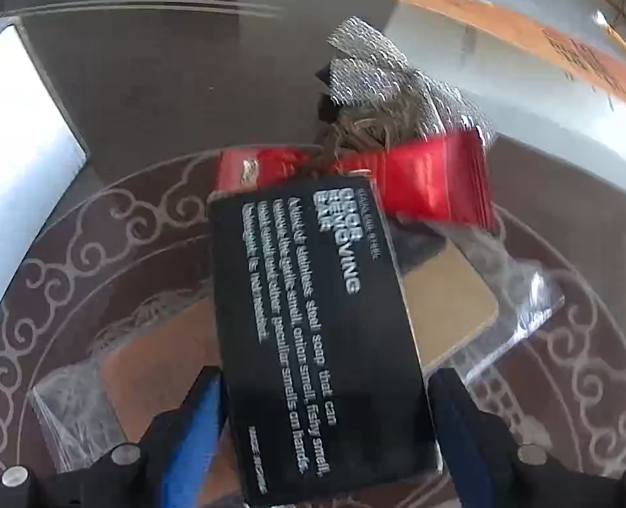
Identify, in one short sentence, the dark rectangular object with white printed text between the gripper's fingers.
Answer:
It is a black box for a stainless steel odor removing bar.
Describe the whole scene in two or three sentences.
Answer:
A gripper with dark fingers reaches over a dark, glossy table decorated with pale scrollwork. Between its fingers is a black box with white text, with a shiny red packet, a crinkled silver item and clear plastic packaging holding brown and tan pieces behind or beneath it. Pale objects are partly visible at the left and upper right edges.
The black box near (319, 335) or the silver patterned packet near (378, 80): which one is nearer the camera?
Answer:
the black box
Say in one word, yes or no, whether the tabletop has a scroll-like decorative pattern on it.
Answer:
Yes
